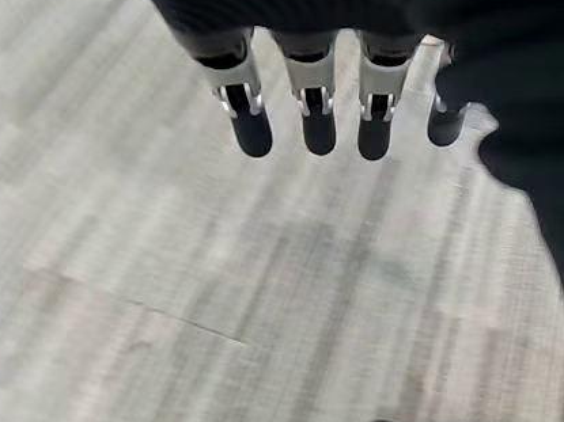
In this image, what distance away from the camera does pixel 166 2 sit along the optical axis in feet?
0.29

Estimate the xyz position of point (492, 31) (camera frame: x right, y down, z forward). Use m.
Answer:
(0.031, -0.026, 0.056)

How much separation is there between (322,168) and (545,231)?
1.692ft

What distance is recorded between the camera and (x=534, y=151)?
2.31 inches

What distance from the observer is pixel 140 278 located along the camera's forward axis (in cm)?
55.6

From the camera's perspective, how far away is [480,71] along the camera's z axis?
0.196 feet

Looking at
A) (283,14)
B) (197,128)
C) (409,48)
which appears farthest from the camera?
(197,128)

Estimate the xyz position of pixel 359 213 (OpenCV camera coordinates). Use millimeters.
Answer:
(105, 4, 549)

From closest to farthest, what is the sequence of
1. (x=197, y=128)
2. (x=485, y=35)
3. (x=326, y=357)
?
(x=485, y=35), (x=326, y=357), (x=197, y=128)

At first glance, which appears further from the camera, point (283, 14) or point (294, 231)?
point (294, 231)

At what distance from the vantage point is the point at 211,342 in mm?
520

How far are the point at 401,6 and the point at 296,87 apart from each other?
97 mm

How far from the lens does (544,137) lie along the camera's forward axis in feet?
0.19

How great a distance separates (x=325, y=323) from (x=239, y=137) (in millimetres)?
384

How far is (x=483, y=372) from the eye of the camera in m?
0.46

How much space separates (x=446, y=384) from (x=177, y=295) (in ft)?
1.12

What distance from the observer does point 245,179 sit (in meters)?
0.58

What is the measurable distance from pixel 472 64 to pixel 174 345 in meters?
0.52

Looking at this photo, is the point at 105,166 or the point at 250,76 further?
the point at 105,166

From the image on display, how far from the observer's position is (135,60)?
2.258ft

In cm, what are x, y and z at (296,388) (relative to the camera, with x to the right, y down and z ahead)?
(1.9, 20.4, 48.8)

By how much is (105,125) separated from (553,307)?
66.6 centimetres
